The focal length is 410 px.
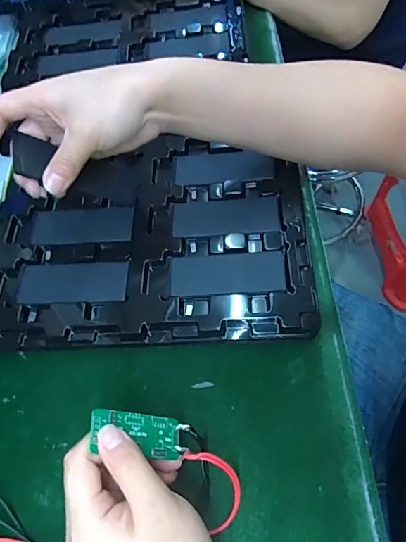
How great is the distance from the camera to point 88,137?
0.950ft

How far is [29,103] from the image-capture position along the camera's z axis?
0.286 meters

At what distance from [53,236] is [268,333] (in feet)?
0.686

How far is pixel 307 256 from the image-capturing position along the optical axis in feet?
1.104

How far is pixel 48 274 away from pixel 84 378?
0.099 meters

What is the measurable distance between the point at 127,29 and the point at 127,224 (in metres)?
0.282

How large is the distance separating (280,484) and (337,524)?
4.0cm

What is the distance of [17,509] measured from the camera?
10.58 inches

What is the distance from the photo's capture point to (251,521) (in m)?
0.252

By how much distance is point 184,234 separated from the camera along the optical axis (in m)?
0.361

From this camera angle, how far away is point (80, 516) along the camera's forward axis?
0.197m

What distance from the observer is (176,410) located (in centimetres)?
29.4

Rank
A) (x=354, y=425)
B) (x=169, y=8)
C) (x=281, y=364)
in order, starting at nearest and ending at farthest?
(x=354, y=425), (x=281, y=364), (x=169, y=8)

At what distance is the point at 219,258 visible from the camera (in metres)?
0.341

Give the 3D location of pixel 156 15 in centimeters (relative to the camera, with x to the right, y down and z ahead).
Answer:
(-5.6, -30.6, 51.4)

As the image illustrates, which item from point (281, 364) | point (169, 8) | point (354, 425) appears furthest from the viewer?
point (169, 8)

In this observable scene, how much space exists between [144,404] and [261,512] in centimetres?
10.7

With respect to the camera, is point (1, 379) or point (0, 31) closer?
point (1, 379)

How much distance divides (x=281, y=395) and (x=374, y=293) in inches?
36.92

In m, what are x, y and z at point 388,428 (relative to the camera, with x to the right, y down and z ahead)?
(0.209, 0.178, 0.457)

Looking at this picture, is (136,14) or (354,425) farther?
(136,14)

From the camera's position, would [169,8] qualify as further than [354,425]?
Yes

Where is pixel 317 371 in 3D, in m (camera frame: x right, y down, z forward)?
(0.084, 0.074, 0.298)
